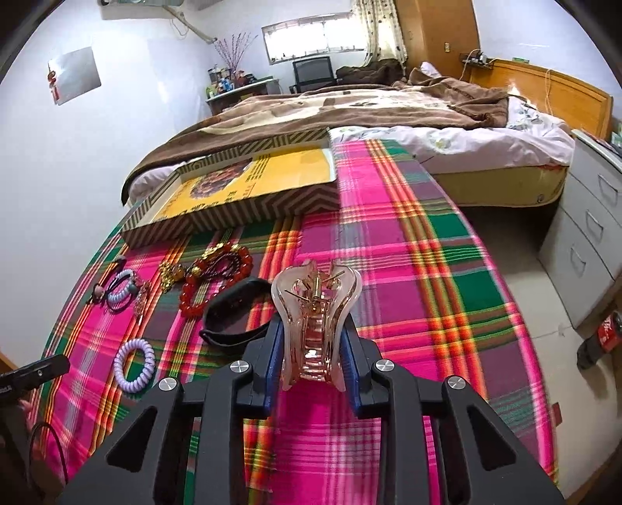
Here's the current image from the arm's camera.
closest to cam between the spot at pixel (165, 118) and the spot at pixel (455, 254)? the spot at pixel (455, 254)
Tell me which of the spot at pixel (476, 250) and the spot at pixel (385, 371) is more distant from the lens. the spot at pixel (476, 250)
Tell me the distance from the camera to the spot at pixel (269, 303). 0.180 meters
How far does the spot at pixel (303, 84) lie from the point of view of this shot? 2.156 meters
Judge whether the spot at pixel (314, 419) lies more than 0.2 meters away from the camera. no
